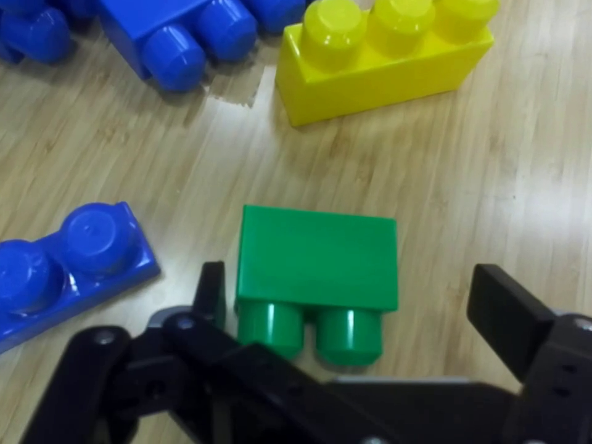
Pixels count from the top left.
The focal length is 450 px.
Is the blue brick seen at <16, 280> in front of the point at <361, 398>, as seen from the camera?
no
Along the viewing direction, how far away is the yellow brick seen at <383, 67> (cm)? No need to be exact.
Depth: 21 cm.
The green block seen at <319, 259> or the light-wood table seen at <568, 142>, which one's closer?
The closer one is the green block.
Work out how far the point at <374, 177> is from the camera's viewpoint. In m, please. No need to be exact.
Roughly 0.23 m from the viewpoint.
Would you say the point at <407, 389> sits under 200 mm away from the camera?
yes
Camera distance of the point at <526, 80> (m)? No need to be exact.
About 0.26 m.
